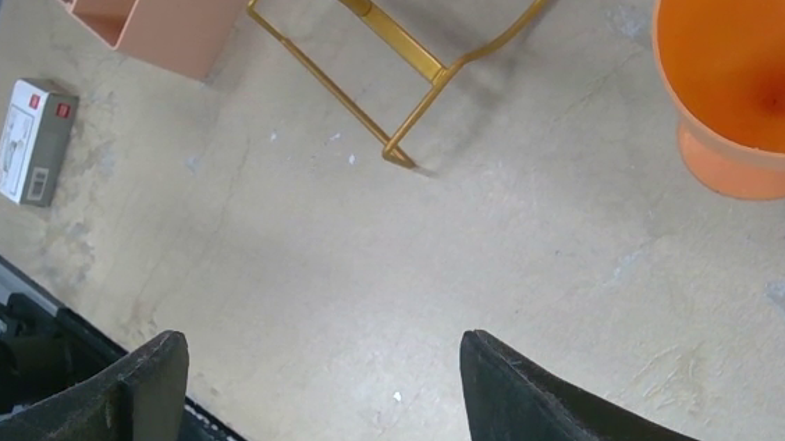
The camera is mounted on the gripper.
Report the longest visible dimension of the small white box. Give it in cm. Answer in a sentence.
Measured along its longest side, the small white box is about 11.5 cm.

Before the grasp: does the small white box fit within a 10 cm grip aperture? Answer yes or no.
Yes

